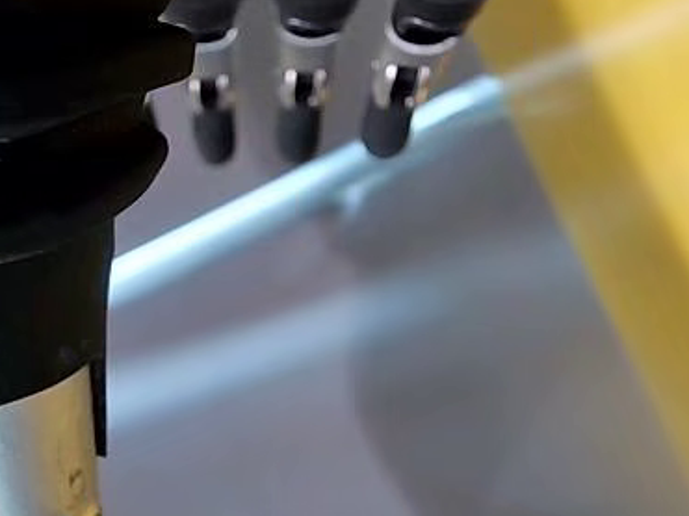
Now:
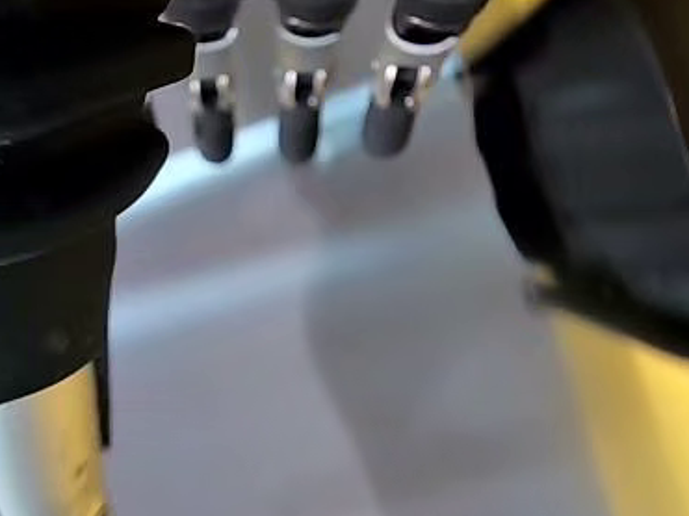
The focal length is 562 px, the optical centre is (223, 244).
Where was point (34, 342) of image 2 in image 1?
on the gripper
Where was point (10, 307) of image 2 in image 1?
on the gripper
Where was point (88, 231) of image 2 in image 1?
on the gripper
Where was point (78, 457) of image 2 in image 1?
on the gripper
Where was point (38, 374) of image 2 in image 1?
on the gripper
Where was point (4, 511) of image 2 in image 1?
on the gripper
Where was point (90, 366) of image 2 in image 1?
on the gripper
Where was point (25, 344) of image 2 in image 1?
on the gripper
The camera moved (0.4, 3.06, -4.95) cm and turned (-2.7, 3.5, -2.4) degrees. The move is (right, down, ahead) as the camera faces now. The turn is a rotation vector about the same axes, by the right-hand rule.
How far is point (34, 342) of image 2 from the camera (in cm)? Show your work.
In image 1: it moves with the camera, so can't triangulate
Depth ≈ 7.2 cm
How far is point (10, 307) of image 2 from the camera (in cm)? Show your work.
In image 1: it moves with the camera, so can't triangulate
Depth ≈ 6.8 cm
